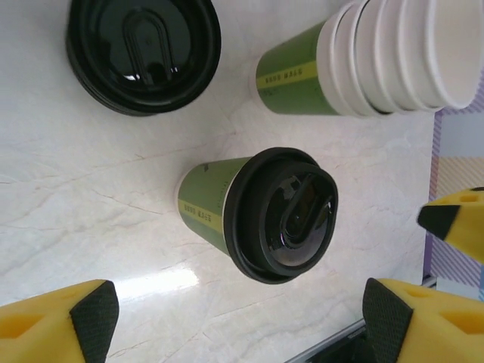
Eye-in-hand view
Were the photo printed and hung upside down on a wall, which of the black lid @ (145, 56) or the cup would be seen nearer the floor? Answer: The black lid
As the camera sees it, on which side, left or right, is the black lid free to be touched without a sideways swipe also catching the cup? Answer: Left
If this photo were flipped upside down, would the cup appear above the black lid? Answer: Yes
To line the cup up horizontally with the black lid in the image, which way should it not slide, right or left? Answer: Right
